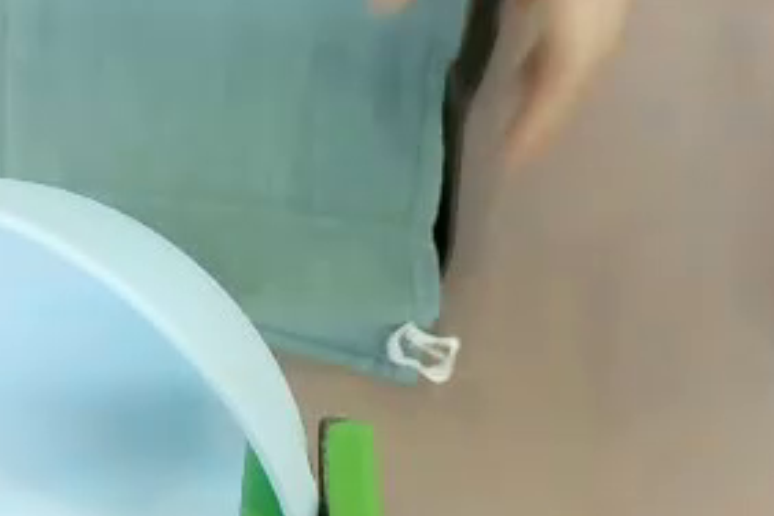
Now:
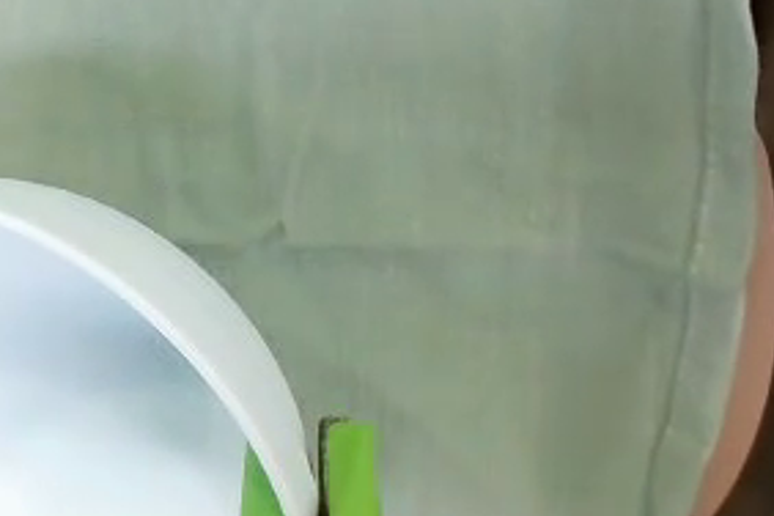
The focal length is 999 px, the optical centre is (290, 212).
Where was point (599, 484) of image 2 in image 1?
[406, 56]
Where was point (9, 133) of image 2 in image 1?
out of view
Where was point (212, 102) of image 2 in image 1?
out of view
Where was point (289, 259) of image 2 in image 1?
out of view
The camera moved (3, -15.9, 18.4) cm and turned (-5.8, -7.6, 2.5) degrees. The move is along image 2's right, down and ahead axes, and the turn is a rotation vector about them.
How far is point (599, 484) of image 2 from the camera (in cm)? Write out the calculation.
Same point in image 1: (406, 56)
Lens distortion: too large to triangulate
Estimated depth ≈ 19.1 cm
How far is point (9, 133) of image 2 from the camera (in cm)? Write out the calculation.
Same point in image 1: out of view, so can't triangulate
Estimated depth ≈ 20.2 cm
